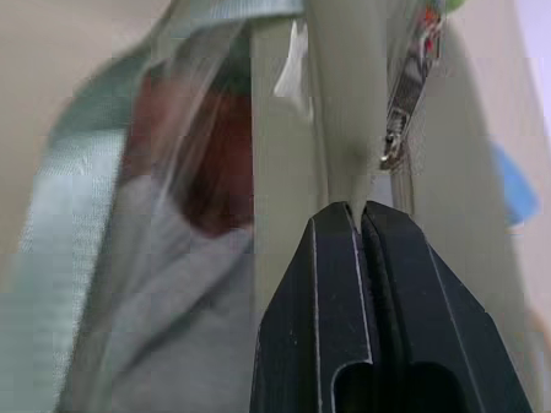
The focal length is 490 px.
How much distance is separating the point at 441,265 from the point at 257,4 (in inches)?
3.72

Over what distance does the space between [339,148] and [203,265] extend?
6.8 cm

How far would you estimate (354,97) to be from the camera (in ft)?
0.370

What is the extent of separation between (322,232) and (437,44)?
0.092 m

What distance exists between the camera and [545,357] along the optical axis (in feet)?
1.129

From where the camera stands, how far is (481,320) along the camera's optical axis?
0.062 meters

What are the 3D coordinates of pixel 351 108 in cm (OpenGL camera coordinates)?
(1.8, 2.3, -11.2)

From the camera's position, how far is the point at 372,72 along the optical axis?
11.7 centimetres

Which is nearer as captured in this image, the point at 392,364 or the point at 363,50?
the point at 392,364

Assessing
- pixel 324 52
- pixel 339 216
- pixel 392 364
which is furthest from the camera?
pixel 324 52

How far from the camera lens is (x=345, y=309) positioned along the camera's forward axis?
0.064m

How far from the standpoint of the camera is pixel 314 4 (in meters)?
0.121

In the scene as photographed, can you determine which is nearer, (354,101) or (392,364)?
(392,364)

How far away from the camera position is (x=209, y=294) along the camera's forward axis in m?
0.155

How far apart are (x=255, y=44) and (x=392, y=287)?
3.44 inches

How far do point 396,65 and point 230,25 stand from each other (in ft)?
0.164

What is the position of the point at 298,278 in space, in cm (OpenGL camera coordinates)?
(0.3, -1.0, -7.1)

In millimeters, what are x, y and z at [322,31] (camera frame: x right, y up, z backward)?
(12, 44, -118)

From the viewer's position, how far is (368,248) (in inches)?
2.97

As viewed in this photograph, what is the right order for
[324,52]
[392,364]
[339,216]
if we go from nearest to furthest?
[392,364], [339,216], [324,52]

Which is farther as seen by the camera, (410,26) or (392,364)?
(410,26)

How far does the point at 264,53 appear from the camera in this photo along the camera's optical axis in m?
0.127

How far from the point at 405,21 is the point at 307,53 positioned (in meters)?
0.038
